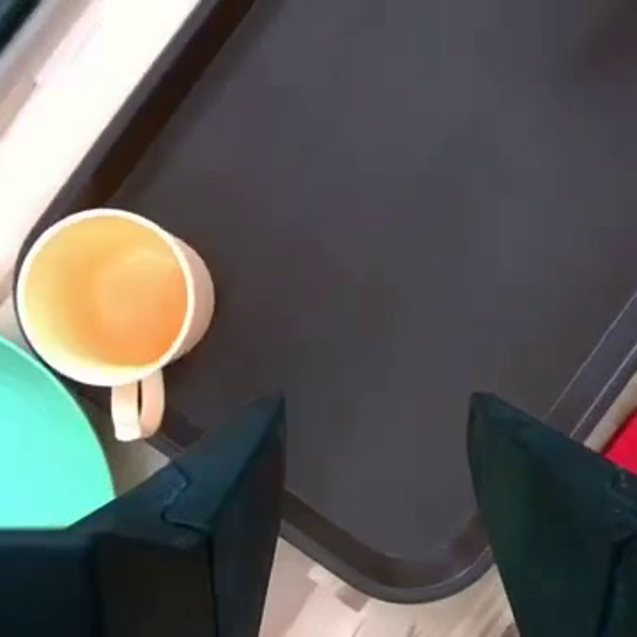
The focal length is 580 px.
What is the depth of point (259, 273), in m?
0.374
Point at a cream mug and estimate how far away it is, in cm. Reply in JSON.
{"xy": [110, 305], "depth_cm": 35.5}
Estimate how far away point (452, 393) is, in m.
0.381
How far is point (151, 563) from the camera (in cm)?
4.5
